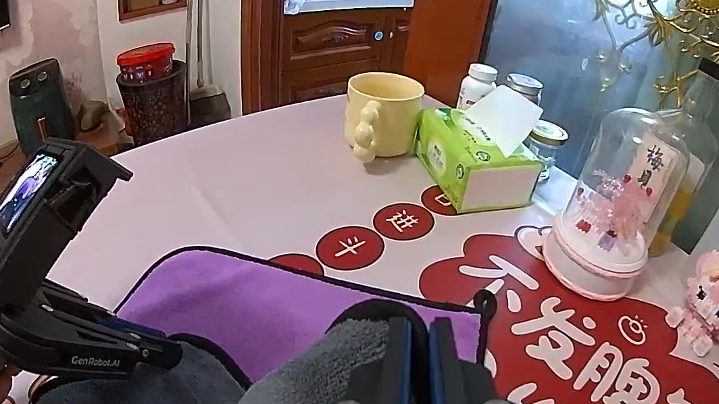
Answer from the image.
Input: Does the green tissue box near (x=470, y=169) have a width larger than 4 cm? Reply YES or NO.
Output: YES
Input: Does the cream mug near (x=384, y=102) have a width larger than 4 cm? Reply YES or NO.
Output: YES
Input: distance from the green tissue box near (x=470, y=169) to the cream mug near (x=384, y=102), in centimeters?
Output: 12.7 cm
Input: What's the biggest dimension of the green tissue box near (x=470, y=169), in centimeters?
Output: 15.4 cm
